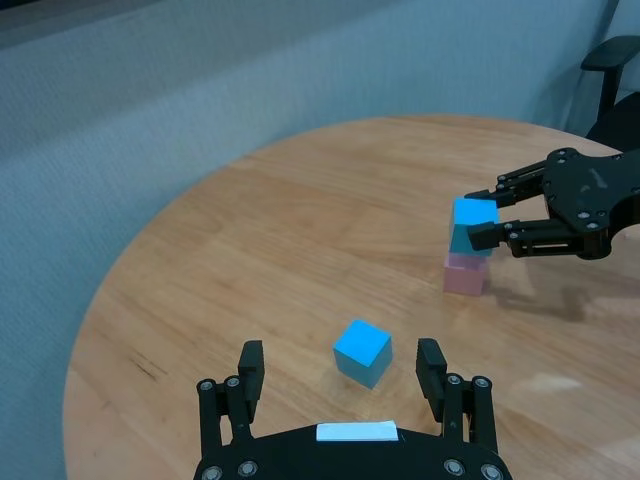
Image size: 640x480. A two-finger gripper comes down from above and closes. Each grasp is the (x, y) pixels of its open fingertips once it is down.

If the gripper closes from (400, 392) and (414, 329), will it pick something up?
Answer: No

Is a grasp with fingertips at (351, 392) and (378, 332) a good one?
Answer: Yes

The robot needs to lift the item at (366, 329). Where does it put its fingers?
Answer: [[338, 402], [385, 321]]

